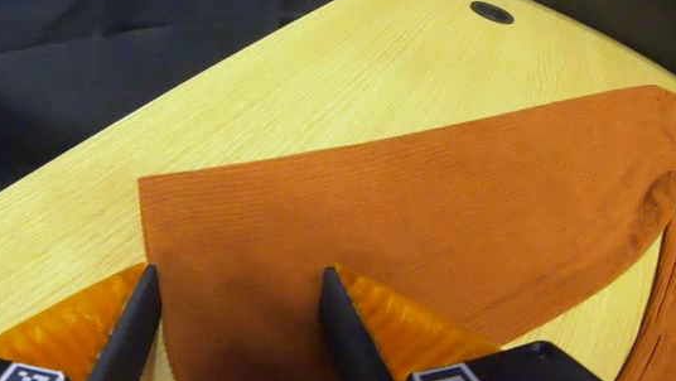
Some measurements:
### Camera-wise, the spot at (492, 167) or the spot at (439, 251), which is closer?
Should be the spot at (439, 251).

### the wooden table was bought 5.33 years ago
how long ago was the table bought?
the table was bought 5.33 years ago.

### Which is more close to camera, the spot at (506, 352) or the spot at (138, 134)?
The spot at (506, 352).

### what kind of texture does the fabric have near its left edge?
fine ribbed lines

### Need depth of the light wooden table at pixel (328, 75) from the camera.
Roughly 24.7 cm.

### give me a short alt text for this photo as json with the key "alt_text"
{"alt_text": "a robot gripper with two orange-padded fingers over a rust-coloured garment on a light wooden table"}

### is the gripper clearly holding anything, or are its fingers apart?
fingers apart, around the cloth's edge

